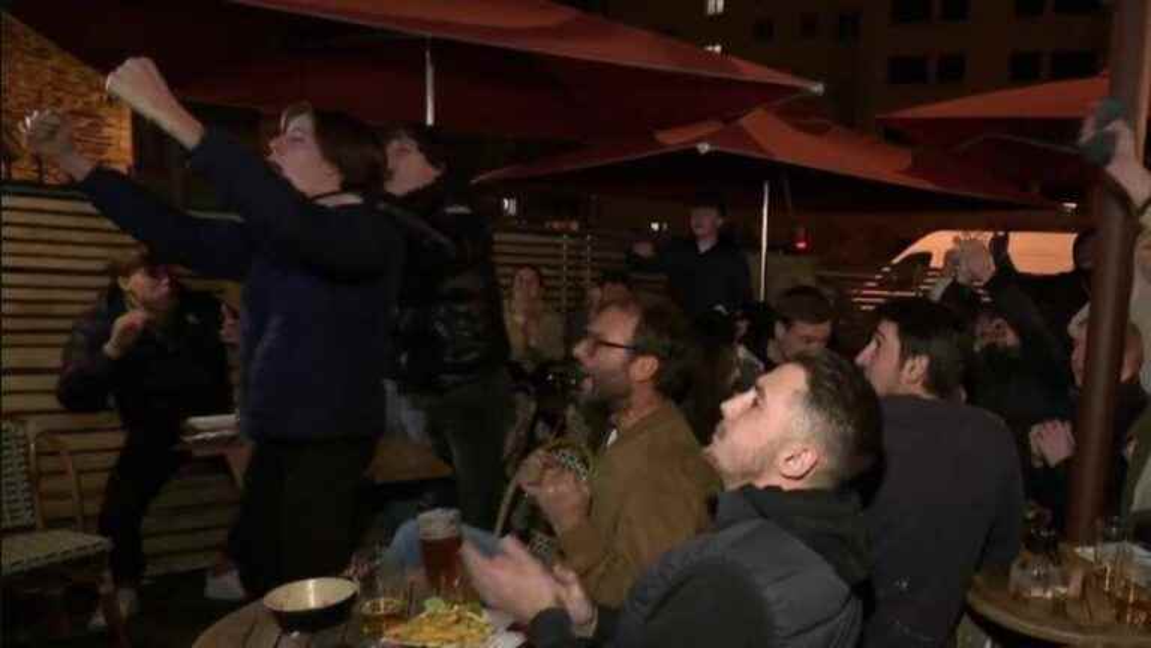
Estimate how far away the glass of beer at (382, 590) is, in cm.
230.1
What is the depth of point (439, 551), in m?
2.35
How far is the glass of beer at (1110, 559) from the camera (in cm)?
308.2
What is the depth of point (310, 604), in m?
2.15
